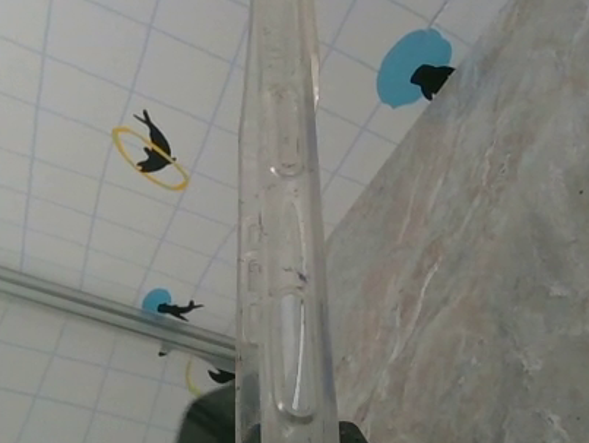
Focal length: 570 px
Input: Not the pixel distance, the real one: how far is point (488, 275) from point (34, 133) in cm?
Output: Roughly 54 centimetres in a straight line.
Input: What depth does the camera see point (120, 313) at in cm?
Output: About 89 centimetres from the camera.
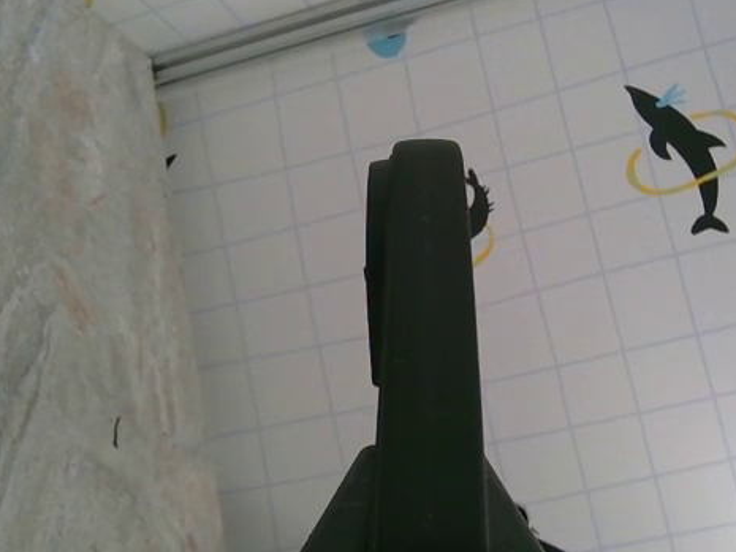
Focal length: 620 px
Input: Not the pixel distance, the real one: how far is point (273, 323) from point (516, 143) in cm?
Output: Roughly 35 centimetres in a straight line.
Input: What depth does the camera see point (246, 408) at in cm?
Output: About 72 centimetres from the camera.
